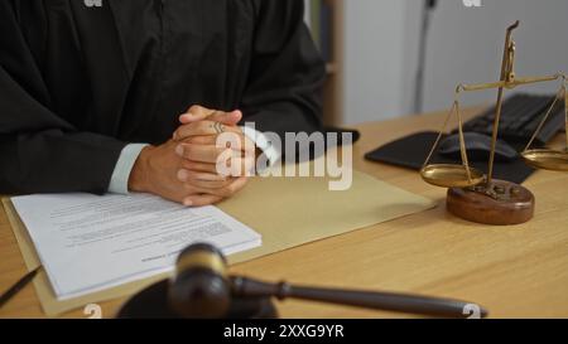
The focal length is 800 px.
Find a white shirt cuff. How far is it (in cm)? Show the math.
Position in the image: (124, 168)
Edges: (114, 193), (135, 144)
Size in the image = √((135 − 114)² + (193 − 144)²) = 53 px
Actual size ≈ 7.0 cm
Distance = focal length × actual size / size in the image = 800 × 7.0 / 53 = 105.7 cm
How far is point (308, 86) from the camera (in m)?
1.376
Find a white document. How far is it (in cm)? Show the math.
Position in the image: (120, 237)
Edges: (32, 240), (259, 235)
Size in the image = √((259 − 32)² + (240 − 235)²) = 227 px
Actual size ≈ 25.5 cm
Distance = focal length × actual size / size in the image = 800 × 25.5 / 227 = 89.9 cm
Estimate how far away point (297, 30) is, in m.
1.373
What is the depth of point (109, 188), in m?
1.041
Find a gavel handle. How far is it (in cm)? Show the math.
Position in the image: (354, 298)
Edges: (232, 285), (485, 310)
Size in the image = √((485 − 232)² + (310 − 285)²) = 254 px
Actual size ≈ 21.4 cm
Distance = focal length × actual size / size in the image = 800 × 21.4 / 254 = 67.4 cm
